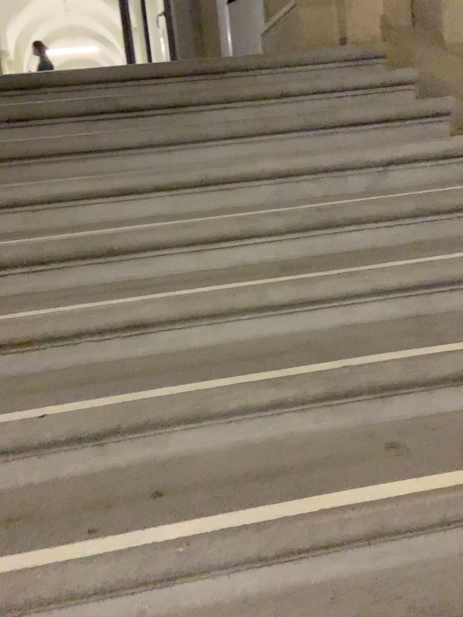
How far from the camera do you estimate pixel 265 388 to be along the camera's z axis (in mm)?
1653

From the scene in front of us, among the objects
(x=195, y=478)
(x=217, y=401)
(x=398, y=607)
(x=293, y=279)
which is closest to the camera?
(x=398, y=607)

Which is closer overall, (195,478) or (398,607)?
(398,607)

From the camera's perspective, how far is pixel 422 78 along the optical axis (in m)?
3.09

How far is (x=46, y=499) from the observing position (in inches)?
58.6

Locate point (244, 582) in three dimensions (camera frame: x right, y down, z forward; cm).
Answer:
(2, 50, 137)

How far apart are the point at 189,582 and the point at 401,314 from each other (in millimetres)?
925

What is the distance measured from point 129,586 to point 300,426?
52cm

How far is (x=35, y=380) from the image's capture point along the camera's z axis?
176 centimetres

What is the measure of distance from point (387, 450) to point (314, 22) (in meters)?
2.63

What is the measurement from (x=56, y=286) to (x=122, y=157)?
0.70 m

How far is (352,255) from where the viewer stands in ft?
7.00

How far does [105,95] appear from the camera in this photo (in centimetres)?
307

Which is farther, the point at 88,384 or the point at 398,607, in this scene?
the point at 88,384

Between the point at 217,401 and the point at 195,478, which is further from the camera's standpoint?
the point at 217,401

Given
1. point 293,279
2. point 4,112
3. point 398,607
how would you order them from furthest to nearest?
1. point 4,112
2. point 293,279
3. point 398,607

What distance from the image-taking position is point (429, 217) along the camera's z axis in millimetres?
2318

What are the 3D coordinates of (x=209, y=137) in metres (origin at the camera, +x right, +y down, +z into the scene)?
(-0.08, -0.63, 2.70)

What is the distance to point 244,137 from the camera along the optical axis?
2.71 m

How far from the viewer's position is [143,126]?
2.78 m

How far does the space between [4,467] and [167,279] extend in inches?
27.9

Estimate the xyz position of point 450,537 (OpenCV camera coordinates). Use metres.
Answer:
(0.41, 0.43, 1.41)

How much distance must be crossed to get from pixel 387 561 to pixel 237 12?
13.4ft
